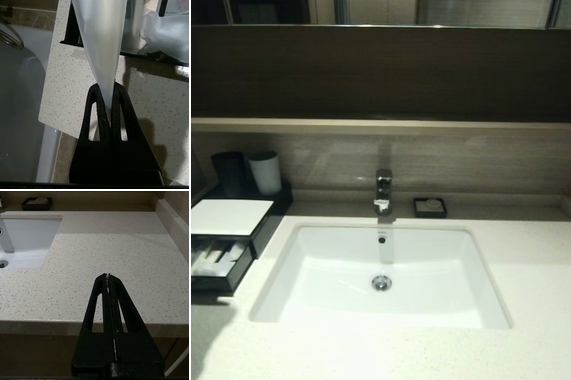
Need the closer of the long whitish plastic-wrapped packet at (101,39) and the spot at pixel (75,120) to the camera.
The nearer one is the long whitish plastic-wrapped packet at (101,39).

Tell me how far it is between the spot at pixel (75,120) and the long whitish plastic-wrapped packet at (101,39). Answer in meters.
They're about 0.255 m apart.

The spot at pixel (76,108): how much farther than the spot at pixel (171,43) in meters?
Something like 0.112 m.

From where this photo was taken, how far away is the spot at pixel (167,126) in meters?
I'd estimate 0.270 m.

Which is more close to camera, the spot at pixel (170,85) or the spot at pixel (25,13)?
The spot at pixel (170,85) is nearer the lens.

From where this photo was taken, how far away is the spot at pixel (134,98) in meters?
Close to 0.288 m.

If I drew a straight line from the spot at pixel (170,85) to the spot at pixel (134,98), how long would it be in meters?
Roughly 0.059 m.

